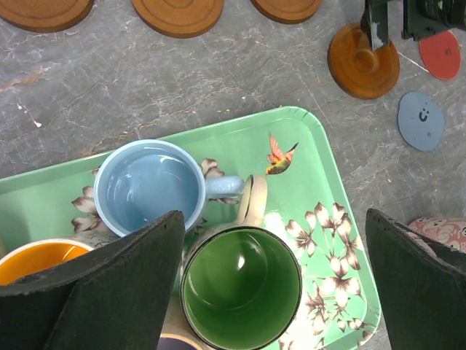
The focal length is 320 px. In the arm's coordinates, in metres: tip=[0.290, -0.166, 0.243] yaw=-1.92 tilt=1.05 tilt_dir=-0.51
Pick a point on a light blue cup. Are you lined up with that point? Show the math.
Light blue cup: at (151, 182)
Where the gripper would land, going straight down: (232, 219)
Offset right in the image ~ -0.082 m
Offset up in the image ~ 0.041 m
Image right, in the arm's axes = (cos(yaw), sin(yaw)) = (cos(-1.92), sin(-1.92)) = (-0.342, -0.940)
Image up, in the arm's axes = (-sin(yaw), cos(yaw)) = (0.940, -0.342)
Move = offset right * image right + offset up * image up = -0.082 * (-0.342, -0.940) + 0.041 * (0.940, -0.342) = (0.067, 0.063) m
Target = tip + move = (0.290, -0.166) + (0.067, 0.063) = (0.357, -0.103) m
Distance to move = sqrt(0.067**2 + 0.063**2) = 0.092 m
Lined up (within 0.02 m)? 0.092 >= 0.02, so no
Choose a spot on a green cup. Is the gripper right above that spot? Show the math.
Green cup: at (241, 284)
Where the gripper would land, going straight down: (232, 219)
Offset right in the image ~ 0.017 m
Offset up in the image ~ -0.071 m
Image right, in the arm's axes = (cos(yaw), sin(yaw)) = (cos(-1.92), sin(-1.92)) = (-0.342, -0.940)
Image up, in the arm's axes = (-sin(yaw), cos(yaw)) = (0.940, -0.342)
Move = offset right * image right + offset up * image up = 0.017 * (-0.342, -0.940) + (-0.071) * (0.940, -0.342) = (-0.073, 0.008) m
Target = tip + move = (0.290, -0.166) + (-0.073, 0.008) = (0.217, -0.158) m
Distance to move = sqrt((-0.073)**2 + 0.008**2) = 0.073 m
Lined up (within 0.02 m)? 0.073 >= 0.02, so no
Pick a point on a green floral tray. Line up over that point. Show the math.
Green floral tray: at (35, 205)
Where the gripper would land, going straight down: (232, 219)
Offset right in the image ~ -0.193 m
Offset up in the image ~ 0.016 m
Image right, in the arm's axes = (cos(yaw), sin(yaw)) = (cos(-1.92), sin(-1.92)) = (-0.342, -0.940)
Image up, in the arm's axes = (-sin(yaw), cos(yaw)) = (0.940, -0.342)
Move = offset right * image right + offset up * image up = -0.193 * (-0.342, -0.940) + 0.016 * (0.940, -0.342) = (0.081, 0.176) m
Target = tip + move = (0.290, -0.166) + (0.081, 0.176) = (0.371, 0.010) m
Distance to move = sqrt(0.081**2 + 0.176**2) = 0.194 m
Lined up before moving (within 0.02 m)? 0.194 >= 0.02, so no
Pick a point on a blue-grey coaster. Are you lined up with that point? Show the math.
Blue-grey coaster: at (421, 116)
Where the gripper would land, going straight down: (232, 219)
Offset right in the image ~ 0.285 m
Offset up in the image ~ 0.150 m
Image right, in the arm's axes = (cos(yaw), sin(yaw)) = (cos(-1.92), sin(-1.92)) = (-0.342, -0.940)
Image up, in the arm's axes = (-sin(yaw), cos(yaw)) = (0.940, -0.342)
Move = offset right * image right + offset up * image up = 0.285 * (-0.342, -0.940) + 0.150 * (0.940, -0.342) = (0.044, -0.319) m
Target = tip + move = (0.290, -0.166) + (0.044, -0.319) = (0.334, -0.485) m
Distance to move = sqrt(0.044**2 + (-0.319)**2) = 0.322 m
Lined up (within 0.02 m)? 0.322 >= 0.02, so no
